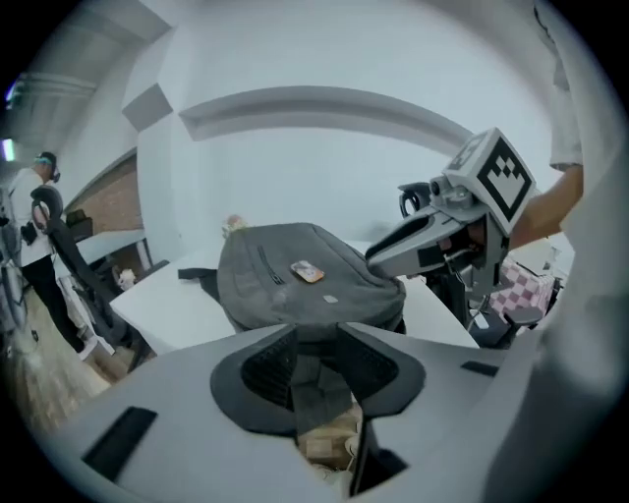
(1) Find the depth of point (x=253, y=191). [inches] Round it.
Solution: 31 inches
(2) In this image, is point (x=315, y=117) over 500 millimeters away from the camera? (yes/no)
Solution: yes
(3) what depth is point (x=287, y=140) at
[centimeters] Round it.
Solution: 68 centimeters
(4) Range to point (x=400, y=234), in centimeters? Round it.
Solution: 18 centimeters
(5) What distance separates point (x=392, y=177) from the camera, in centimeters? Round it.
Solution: 74 centimeters
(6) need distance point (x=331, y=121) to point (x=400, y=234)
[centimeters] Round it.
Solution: 82 centimeters
